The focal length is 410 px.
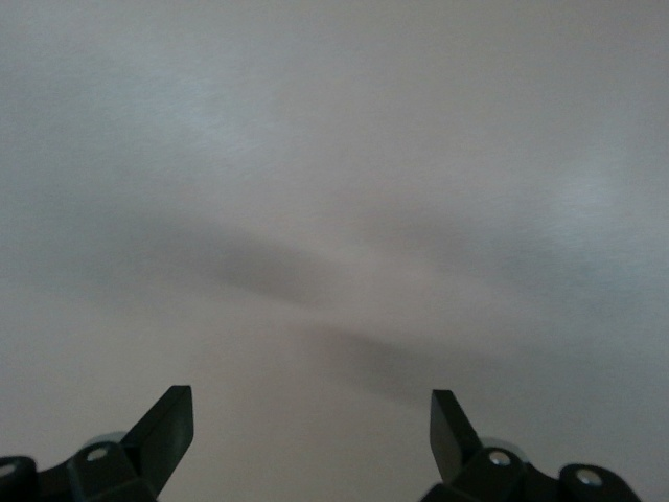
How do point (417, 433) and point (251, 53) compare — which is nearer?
point (251, 53)

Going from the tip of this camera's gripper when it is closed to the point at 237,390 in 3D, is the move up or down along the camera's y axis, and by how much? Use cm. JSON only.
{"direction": "down", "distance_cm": 2.9}

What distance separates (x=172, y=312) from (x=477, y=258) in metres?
0.20

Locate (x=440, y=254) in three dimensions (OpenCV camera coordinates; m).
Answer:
(0.063, -0.001, 0.247)

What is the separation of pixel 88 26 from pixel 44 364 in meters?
0.22

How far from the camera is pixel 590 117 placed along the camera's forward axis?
22.8 centimetres

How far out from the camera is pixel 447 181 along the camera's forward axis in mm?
239

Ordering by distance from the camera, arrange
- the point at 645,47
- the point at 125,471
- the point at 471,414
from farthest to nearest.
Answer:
the point at 471,414 > the point at 645,47 > the point at 125,471

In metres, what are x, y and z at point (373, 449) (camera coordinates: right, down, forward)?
(0.024, 0.132, 0.275)

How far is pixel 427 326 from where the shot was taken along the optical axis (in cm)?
25.6

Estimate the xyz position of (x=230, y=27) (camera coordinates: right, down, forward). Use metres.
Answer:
(-0.062, -0.131, 0.230)

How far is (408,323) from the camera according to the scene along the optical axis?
257mm

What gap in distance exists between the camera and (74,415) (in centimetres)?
28.4

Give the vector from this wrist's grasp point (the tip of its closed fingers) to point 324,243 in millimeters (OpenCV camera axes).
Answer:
(2, -70, 86)

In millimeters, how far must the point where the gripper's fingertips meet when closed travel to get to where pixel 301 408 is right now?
116

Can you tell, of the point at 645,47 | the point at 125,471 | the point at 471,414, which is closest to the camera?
the point at 125,471

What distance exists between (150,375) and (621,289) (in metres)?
0.31

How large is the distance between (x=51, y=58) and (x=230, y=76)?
0.11 m

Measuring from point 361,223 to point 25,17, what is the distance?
23.0 cm

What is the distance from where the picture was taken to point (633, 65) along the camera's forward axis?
0.22 m

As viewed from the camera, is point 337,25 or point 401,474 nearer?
point 337,25

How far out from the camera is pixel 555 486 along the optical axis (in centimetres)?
9.9

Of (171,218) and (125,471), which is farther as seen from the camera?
(171,218)

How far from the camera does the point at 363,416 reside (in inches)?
10.65

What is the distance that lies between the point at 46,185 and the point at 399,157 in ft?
0.72

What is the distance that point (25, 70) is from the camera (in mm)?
241

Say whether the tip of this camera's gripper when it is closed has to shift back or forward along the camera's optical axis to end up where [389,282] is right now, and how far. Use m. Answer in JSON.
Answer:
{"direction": "forward", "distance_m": 0.088}
